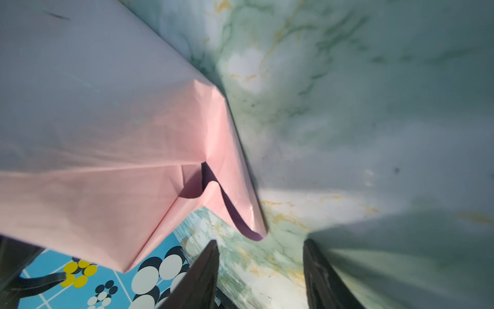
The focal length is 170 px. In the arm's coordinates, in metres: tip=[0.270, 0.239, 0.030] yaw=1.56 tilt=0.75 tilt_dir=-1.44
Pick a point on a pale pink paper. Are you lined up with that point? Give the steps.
Pale pink paper: at (115, 120)
Where the gripper would land, going straight down: (280, 224)
Gap right in the picture ~ -0.054 m
Gap up in the picture ~ 0.064 m
Picture right, in the arm's axes = (cos(yaw), sin(yaw)) = (cos(1.56), sin(1.56)) = (0.011, 1.000)
Picture up, in the arm's axes = (-sin(yaw), cos(yaw)) = (-1.000, 0.011)
Move = gap right * picture right + gap up * picture up = -0.054 * (0.011, 1.000) + 0.064 * (-1.000, 0.011) = (-0.065, -0.053) m
Target = tip + move = (0.270, 0.239) + (-0.065, -0.053) = (0.205, 0.186) m
Length of the move = sqrt((-0.065)**2 + (-0.053)**2) = 0.084 m
Lined up (within 0.02 m)? 0.084 >= 0.02, so no
